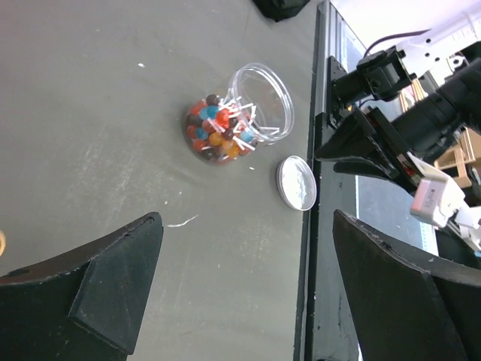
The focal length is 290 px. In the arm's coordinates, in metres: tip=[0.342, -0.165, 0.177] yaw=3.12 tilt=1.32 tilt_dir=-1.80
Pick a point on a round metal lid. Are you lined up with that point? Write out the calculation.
Round metal lid: at (296, 182)
Spot straight below the gripper: (131, 252)
Gap right in the image ≈ 0.248 m
Gap up in the image ≈ 0.134 m
Image right, in the arm's axes = (cos(yaw), sin(yaw)) = (cos(3.12), sin(3.12)) = (-1.000, 0.022)
Image up, in the arm's axes = (-sin(yaw), cos(yaw)) = (-0.022, -1.000)
Move = gap right * image right + gap up * image up = 0.248 * (-1.000, 0.022) + 0.134 * (-0.022, -1.000) = (-0.251, -0.129) m
Target = tip + move = (0.342, -0.165) + (-0.251, -0.129) = (0.091, -0.294) m
Length of the move = sqrt((-0.251)^2 + (-0.129)^2) = 0.282 m
Lined up (within 0.02 m)? 0.282 >= 0.02, so no
